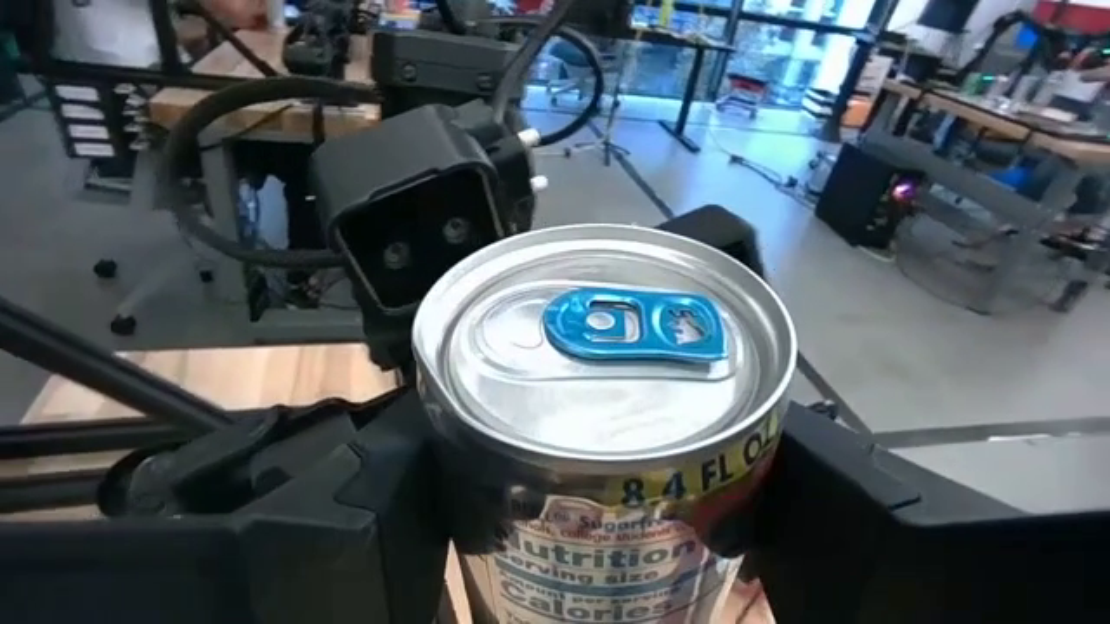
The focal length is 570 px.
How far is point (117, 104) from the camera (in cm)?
125.5
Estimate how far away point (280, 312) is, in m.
1.737
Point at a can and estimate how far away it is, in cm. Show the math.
Location: (607, 344)
Edges: (432, 424), (779, 424)
Apparent size = 779 − 432 = 347 px
True size ≈ 4.5 cm
Depth = focal length × true size / apparent size = 570 × 4.5 / 347 = 7.4 cm
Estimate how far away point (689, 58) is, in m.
4.308
